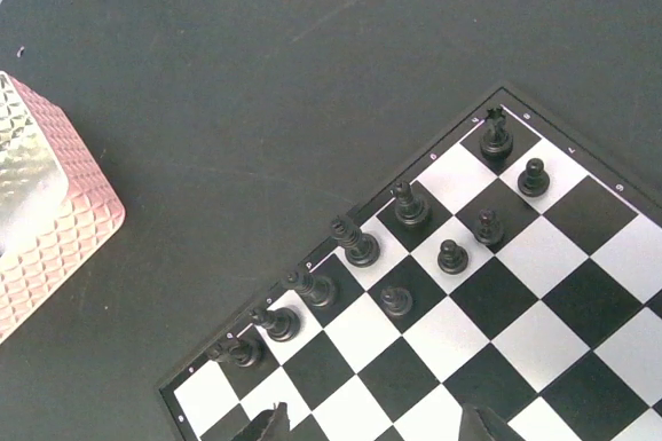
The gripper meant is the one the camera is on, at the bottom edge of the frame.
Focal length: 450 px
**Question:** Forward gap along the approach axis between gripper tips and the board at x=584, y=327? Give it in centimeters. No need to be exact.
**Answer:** 11

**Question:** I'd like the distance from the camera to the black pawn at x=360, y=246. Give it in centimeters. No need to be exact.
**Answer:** 23

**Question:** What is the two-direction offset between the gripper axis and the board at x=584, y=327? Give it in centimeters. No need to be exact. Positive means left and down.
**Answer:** [-10, 4]

